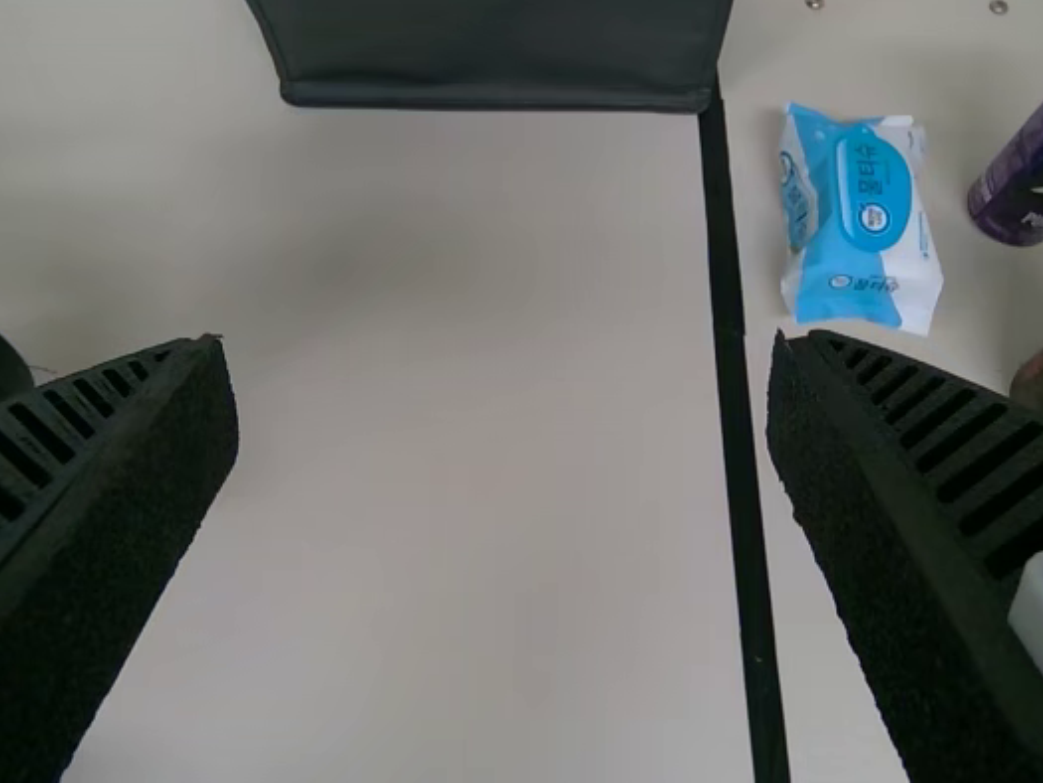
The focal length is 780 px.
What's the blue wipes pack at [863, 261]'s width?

Approx. 82 millimetres.

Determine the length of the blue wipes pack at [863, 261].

Approx. 122 millimetres.

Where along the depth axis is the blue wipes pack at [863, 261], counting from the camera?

Approx. 439 millimetres.

